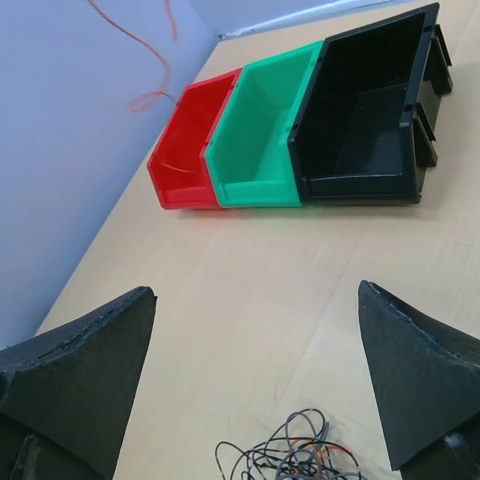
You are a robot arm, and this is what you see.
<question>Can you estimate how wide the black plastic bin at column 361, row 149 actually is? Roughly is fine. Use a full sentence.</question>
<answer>Measured across, the black plastic bin at column 361, row 149 comes to 13 cm.</answer>
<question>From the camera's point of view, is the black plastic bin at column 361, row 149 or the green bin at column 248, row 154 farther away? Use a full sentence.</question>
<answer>Comparing how far the green bin at column 248, row 154 and the black plastic bin at column 361, row 149 are from the camera, the farther is the green bin.</answer>
